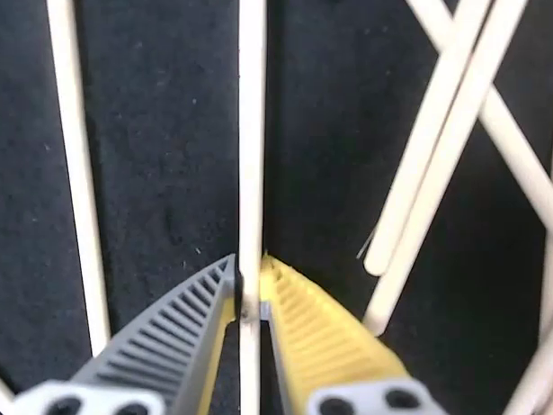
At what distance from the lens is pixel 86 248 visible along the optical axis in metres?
0.134

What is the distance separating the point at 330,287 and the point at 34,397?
0.279 feet

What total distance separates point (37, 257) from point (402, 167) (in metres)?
0.122

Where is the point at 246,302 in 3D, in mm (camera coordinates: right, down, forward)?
(-9, 30, 126)

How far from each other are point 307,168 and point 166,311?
5.6 cm

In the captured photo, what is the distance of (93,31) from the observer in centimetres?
11.6

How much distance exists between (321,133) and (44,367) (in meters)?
0.132

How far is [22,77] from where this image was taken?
122 mm

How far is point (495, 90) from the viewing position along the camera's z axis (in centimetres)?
11.0

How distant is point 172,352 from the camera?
90mm

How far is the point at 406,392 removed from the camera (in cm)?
7.7

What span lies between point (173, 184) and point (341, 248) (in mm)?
56

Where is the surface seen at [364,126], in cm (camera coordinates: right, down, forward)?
(2.5, -2.3, 11.6)

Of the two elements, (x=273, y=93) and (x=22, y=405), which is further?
(x=273, y=93)

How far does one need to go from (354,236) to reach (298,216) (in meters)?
0.018

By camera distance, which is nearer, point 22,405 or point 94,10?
point 22,405

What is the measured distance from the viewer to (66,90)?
121 millimetres

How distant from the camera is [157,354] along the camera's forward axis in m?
0.090

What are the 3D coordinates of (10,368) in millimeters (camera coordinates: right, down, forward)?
(-101, 61, 152)

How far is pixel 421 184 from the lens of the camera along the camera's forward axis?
0.118m

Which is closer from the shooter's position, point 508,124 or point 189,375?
point 189,375
